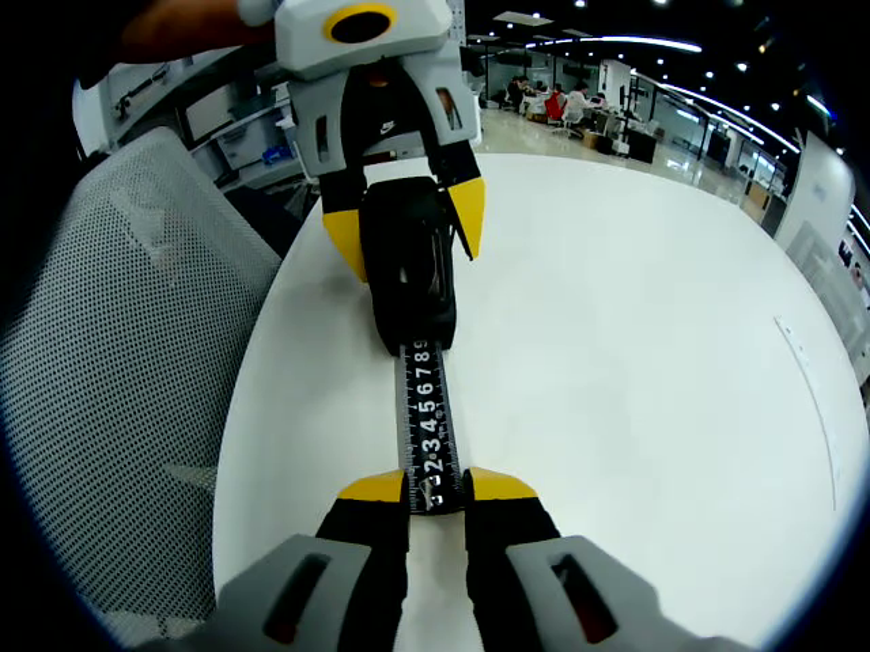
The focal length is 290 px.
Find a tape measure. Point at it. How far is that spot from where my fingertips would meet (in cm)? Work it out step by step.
Where the fingertips would meet: at (447, 466), depth ~ 12.5 cm
Tape measure: at (432, 469), depth ~ 11.6 cm
Forward = object depth - fingertip depth = 11.6 - 12.5 = -0.9 cm
Right of the fingertips ~ -0.7 cm
Down from the fingertips ~ -0.3 cm
Straight-line distance = sqrt(forward**2 + right**2 + down**2) = sqrt((-0.9)**2 + (-0.7)**2 + (-0.3)**2) = 1.2 cm
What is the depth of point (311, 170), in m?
0.124
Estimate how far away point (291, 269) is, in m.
0.239
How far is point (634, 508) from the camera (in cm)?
10.1
